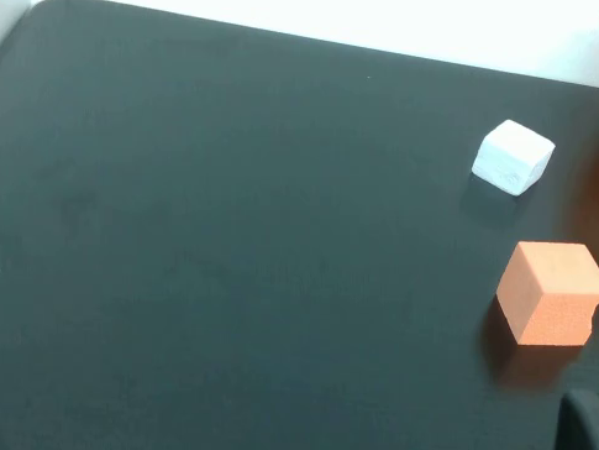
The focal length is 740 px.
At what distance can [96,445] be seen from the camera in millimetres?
293

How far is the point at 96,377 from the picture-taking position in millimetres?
318

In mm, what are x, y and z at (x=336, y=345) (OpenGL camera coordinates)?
(18, -57, -353)

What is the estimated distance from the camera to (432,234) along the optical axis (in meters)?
0.433

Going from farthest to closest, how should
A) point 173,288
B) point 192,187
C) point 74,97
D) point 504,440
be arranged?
point 74,97
point 192,187
point 173,288
point 504,440

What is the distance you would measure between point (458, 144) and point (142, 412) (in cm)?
30.5

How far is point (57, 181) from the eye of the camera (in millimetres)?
417

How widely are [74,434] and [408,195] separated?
0.812ft

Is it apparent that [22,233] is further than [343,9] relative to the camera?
No

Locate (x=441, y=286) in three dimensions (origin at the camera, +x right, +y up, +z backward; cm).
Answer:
(7.6, -3.3, -39.8)

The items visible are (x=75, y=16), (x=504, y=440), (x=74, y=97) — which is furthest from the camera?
(x=75, y=16)

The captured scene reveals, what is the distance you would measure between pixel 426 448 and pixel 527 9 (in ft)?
1.313

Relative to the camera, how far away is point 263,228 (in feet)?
1.356

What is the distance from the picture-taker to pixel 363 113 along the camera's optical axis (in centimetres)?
53.0

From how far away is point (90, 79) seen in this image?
1.661ft

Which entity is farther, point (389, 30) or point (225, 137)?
point (389, 30)

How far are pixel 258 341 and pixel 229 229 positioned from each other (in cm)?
8.2

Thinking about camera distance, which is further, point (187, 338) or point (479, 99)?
point (479, 99)

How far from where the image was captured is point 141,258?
0.379 metres

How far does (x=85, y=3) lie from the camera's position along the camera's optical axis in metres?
0.593

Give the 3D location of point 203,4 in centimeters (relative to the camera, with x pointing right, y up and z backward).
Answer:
(-7.6, 17.4, -60.3)

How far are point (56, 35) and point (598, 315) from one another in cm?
40.8

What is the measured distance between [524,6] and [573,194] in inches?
7.03
